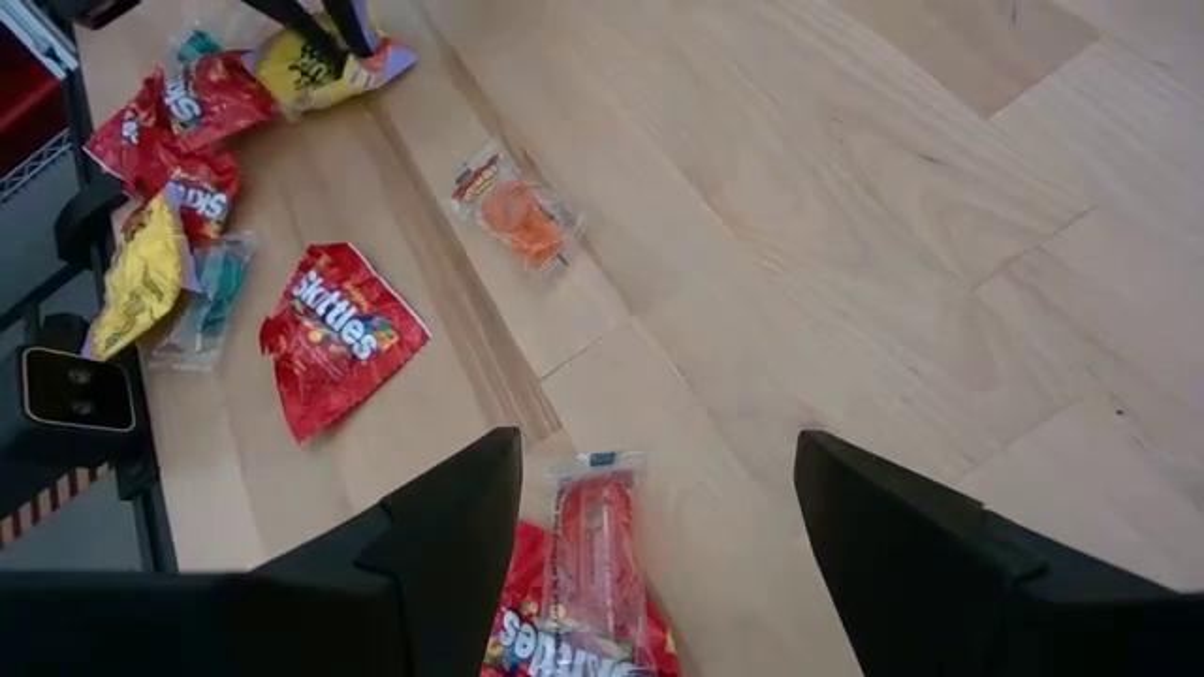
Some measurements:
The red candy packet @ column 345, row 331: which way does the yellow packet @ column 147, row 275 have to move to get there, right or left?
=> right
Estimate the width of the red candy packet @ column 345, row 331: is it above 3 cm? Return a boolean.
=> true
